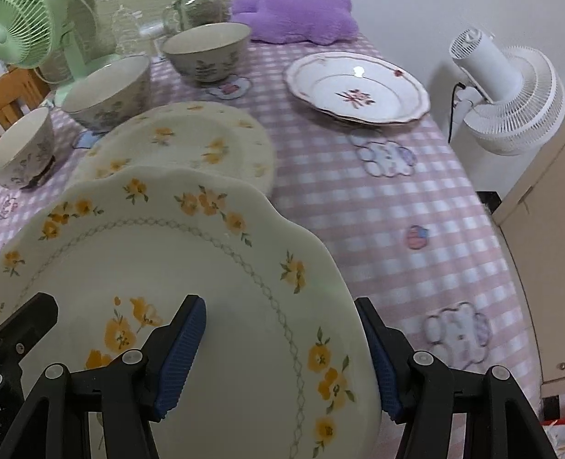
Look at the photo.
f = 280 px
Tell me if the spot at pixel 355,371 is beyond 14 cm from the camera. Write 1 for yes and 0 for no.
0
Depth reading at the spot at pixel 338,93? Tell me briefly.
It's roughly 32.0 cm from the lens.
Distance between the spot at pixel 412,12 and the spot at pixel 355,371 please
Tell me briefly.
They're about 68.3 cm apart.
